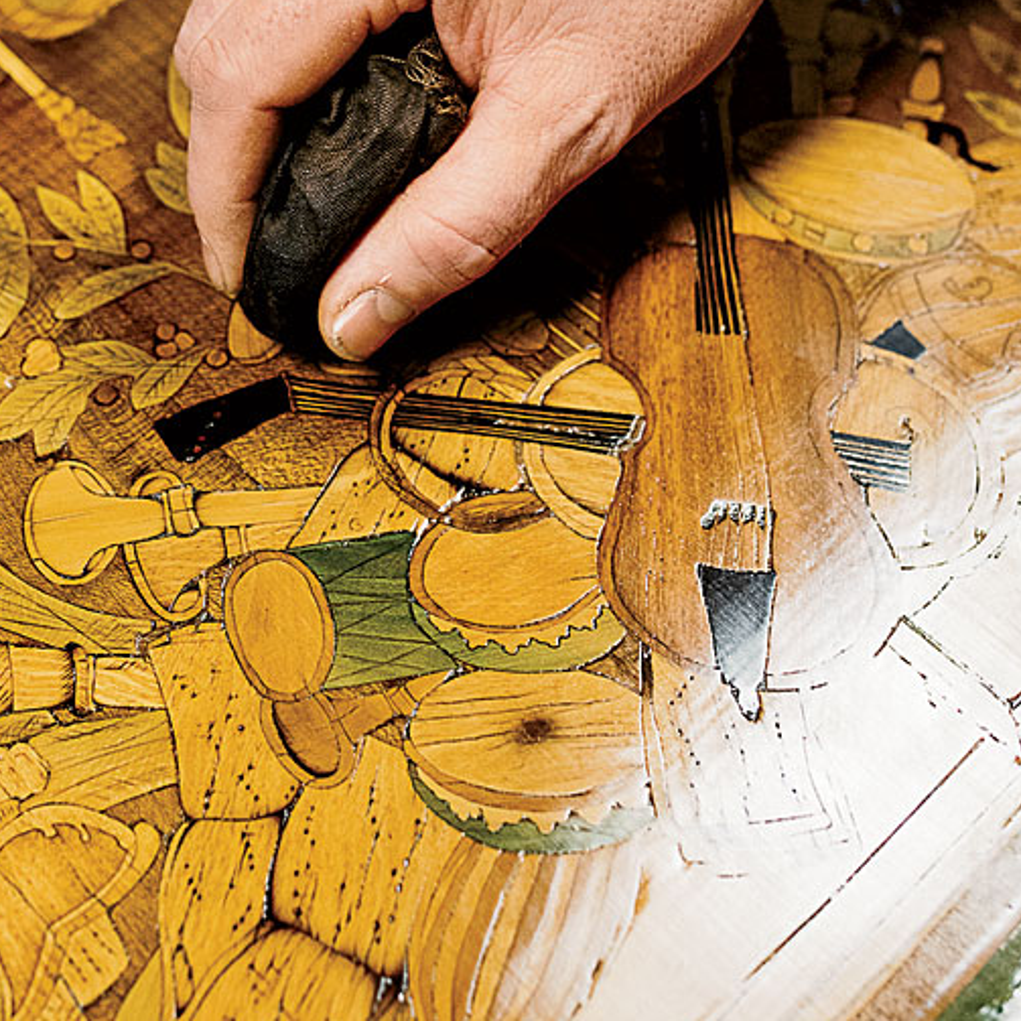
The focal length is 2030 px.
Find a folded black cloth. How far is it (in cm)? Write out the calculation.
Position in the image: (346, 169)
Edge pixels: (256, 323), (431, 19)
Span in pixels = √((431 - 256)² + (323 - 19)²) = 351 px
Physical span ≈ 6.5 cm
Depth = focal length × physical span / span in pixels = 2030 × 6.5 / 351 = 37.6 cm
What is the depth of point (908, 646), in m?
0.37
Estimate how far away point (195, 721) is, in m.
0.36
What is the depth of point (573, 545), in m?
0.38
